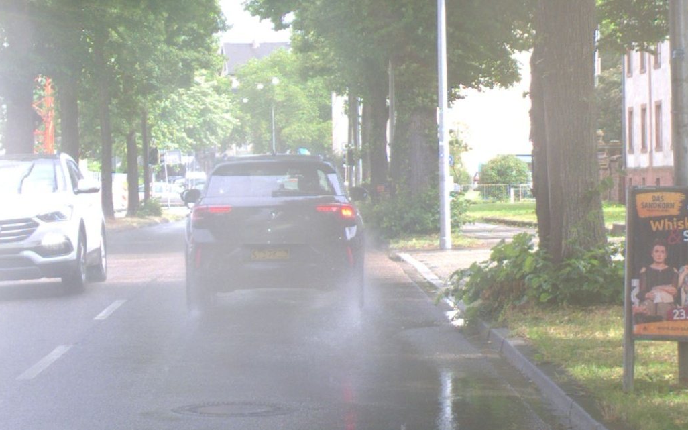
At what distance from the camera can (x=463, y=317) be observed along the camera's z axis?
69.1 ft

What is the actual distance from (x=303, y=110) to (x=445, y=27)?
22001 millimetres

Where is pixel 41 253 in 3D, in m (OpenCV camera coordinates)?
(-3.47, 0.44, 26.37)

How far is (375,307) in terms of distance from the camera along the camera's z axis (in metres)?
21.6

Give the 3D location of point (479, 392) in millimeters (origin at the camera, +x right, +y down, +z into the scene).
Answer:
(1143, 1479, 19363)

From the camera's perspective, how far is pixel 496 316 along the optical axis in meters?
19.3

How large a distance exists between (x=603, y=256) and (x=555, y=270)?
0.50 meters

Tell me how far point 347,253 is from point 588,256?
3.11m

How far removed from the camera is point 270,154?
71.1 ft

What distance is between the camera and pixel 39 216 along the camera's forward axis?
87.0 feet

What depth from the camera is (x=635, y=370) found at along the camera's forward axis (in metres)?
14.6

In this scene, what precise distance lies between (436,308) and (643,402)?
8.90 metres

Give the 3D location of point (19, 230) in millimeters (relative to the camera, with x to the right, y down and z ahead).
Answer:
(-3737, 175, 26465)

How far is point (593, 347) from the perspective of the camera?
53.3 ft

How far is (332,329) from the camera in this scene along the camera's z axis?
2165cm

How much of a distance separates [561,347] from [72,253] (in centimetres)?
1119

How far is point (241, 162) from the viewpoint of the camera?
71.0 ft
